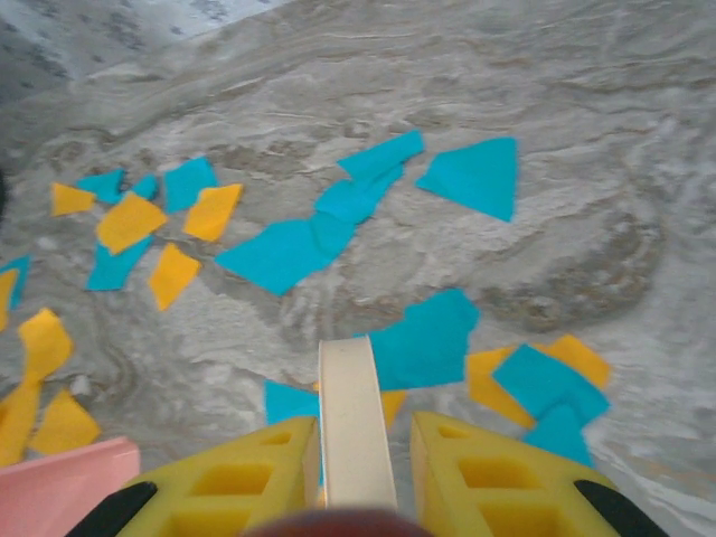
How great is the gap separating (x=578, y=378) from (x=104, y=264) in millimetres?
409

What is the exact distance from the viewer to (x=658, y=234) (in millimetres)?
274

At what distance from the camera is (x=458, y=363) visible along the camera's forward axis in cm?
27.9

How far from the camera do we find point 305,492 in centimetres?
7.9

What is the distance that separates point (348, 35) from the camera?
17.31 inches

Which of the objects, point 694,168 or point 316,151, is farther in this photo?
point 316,151

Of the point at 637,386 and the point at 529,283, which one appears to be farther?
the point at 529,283

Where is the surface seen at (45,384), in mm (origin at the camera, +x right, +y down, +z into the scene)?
(-274, 100, 377)

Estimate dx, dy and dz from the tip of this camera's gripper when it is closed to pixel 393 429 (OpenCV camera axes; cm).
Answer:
(2.0, 6.6, 18.2)

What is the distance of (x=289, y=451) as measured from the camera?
74 millimetres

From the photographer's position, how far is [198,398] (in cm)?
32.6

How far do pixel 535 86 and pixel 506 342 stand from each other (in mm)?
211

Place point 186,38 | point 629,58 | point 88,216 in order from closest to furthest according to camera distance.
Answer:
point 629,58
point 88,216
point 186,38

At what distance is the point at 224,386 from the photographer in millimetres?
323

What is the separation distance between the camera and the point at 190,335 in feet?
1.15

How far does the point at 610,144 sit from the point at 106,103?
21.34 inches

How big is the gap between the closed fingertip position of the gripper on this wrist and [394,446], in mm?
195

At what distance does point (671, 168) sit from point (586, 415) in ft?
0.57

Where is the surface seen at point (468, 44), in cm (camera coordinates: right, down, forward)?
(9.7, -20.0, 38.6)

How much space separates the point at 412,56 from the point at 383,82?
0.121 feet

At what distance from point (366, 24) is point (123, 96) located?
0.995ft

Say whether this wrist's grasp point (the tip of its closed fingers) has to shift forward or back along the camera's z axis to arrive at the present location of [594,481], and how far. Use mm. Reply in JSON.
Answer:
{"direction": "back", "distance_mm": 32}

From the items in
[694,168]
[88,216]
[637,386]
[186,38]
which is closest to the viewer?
[637,386]

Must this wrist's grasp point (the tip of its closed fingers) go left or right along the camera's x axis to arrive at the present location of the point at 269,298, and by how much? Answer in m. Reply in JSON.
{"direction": "left", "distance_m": 0.072}

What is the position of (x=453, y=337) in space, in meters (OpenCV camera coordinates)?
(0.062, 0.045, 0.287)

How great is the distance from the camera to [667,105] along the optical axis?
12.07 inches

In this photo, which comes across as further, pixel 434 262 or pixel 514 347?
pixel 434 262
